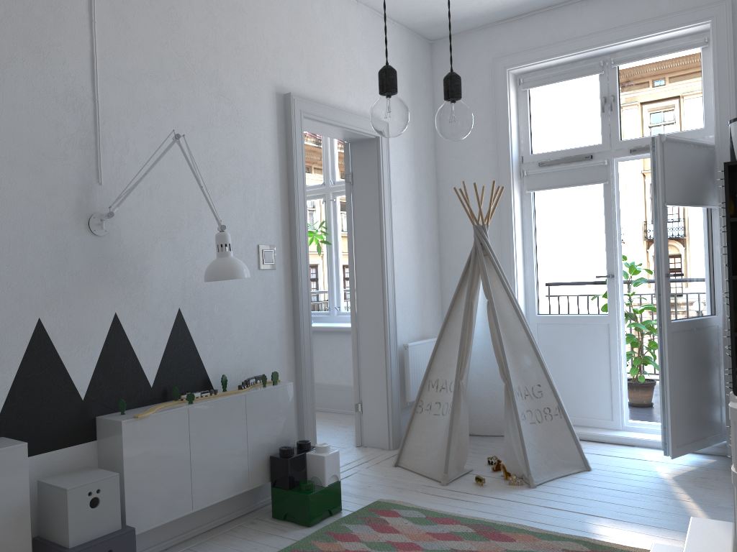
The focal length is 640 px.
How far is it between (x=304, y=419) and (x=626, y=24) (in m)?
3.12

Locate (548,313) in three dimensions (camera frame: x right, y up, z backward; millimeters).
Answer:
(1275, -225, -4513)

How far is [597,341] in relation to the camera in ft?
14.2

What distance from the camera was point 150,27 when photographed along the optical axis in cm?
282

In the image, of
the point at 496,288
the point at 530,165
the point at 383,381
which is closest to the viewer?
the point at 496,288

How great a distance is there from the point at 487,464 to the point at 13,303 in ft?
8.79

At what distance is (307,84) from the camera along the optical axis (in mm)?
3674

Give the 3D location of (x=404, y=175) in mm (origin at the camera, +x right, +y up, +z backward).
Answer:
(250, 743, -4487)

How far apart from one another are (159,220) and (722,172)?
3.14m

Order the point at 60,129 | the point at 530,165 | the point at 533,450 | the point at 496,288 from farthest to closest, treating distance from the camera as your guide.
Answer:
the point at 530,165 > the point at 496,288 > the point at 533,450 > the point at 60,129

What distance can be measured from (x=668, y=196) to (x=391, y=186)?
1.68 meters

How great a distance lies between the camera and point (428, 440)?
3.75 metres

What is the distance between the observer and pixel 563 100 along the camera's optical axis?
14.5ft

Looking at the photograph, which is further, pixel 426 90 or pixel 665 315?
pixel 426 90

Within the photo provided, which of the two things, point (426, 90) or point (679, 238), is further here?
point (426, 90)

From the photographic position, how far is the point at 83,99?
8.38ft

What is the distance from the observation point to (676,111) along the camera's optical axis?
13.1 feet

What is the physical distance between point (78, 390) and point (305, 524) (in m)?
1.18

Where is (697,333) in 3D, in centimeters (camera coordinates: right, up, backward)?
(191, -31, -371)

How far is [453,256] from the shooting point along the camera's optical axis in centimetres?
479

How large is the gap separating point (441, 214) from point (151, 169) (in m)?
2.62

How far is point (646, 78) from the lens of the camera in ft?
13.4

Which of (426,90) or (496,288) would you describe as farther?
(426,90)
